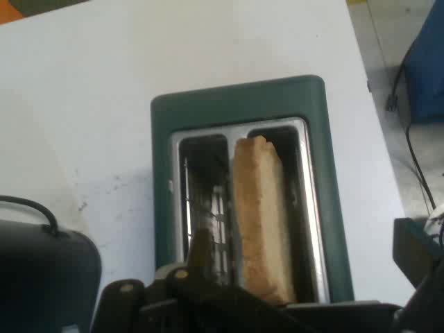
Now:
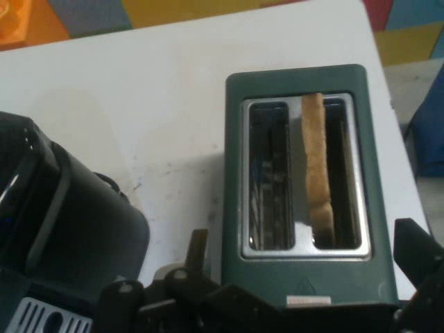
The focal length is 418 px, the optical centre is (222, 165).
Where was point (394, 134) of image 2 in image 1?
[371, 124]
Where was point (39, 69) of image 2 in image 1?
out of view
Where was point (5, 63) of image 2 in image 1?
out of view
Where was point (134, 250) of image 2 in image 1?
[81, 290]
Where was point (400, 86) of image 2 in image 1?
[391, 21]
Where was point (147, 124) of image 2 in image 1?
[88, 130]
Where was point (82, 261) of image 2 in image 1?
out of view
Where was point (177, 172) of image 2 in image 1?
[127, 187]
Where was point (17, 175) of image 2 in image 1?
out of view
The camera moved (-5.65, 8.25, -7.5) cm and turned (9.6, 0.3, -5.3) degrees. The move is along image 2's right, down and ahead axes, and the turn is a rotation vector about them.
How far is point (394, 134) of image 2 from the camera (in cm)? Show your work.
Match in image 1: (371, 124)
Lens distortion: small
With the camera's turn undone = (371, 124) rotated by (-9.6, -0.3, 5.3) degrees = (368, 208)
Disparity in y = 208 - 134 = 74 px
Pixels from centre = 208 - 165 = 43 px
Depth = (focal length × move down - pixels from centre × move ahead) / disparity = (418 × 8.25 - 43 × (-7.5)) / 74 = (3448.5 - (-322.5)) / 74 = 3771 / 74 = 51.0 cm
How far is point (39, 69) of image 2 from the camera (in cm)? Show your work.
Match in image 1: out of view, so can't triangulate
Estimated depth ≈ 62.7 cm
